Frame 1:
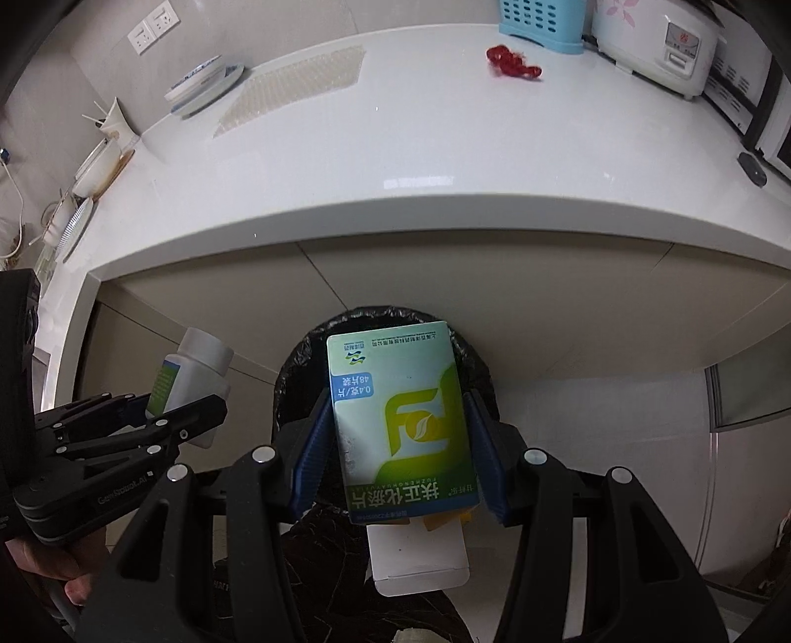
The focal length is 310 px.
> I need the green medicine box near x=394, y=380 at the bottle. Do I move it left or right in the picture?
Left
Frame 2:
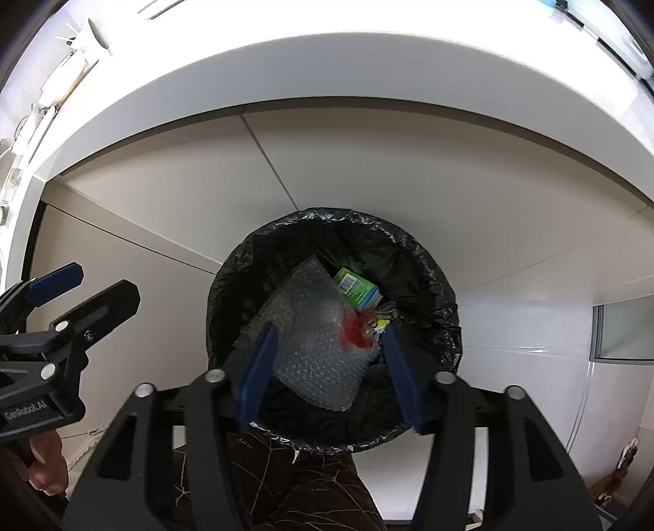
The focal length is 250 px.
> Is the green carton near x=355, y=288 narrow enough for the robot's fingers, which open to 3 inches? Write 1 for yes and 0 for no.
1
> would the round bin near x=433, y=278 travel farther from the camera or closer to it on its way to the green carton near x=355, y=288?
Farther
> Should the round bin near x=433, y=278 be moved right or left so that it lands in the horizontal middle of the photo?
Left
